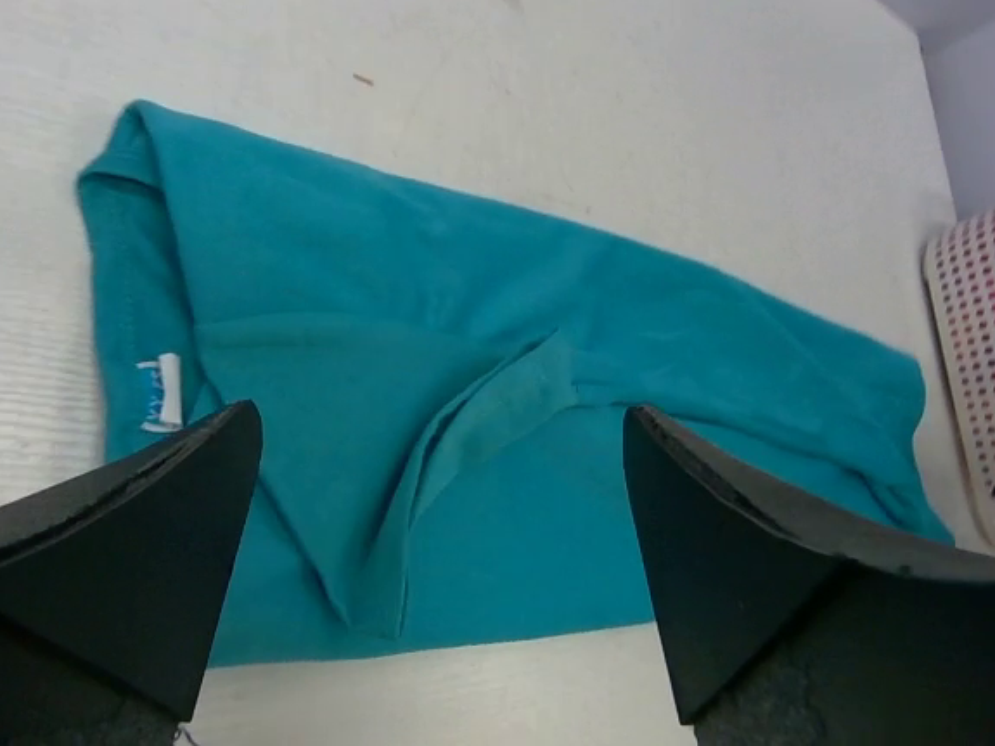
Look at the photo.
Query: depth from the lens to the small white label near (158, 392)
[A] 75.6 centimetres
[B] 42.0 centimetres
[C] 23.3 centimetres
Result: C
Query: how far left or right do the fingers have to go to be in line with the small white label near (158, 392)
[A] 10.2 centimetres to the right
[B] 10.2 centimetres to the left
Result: B
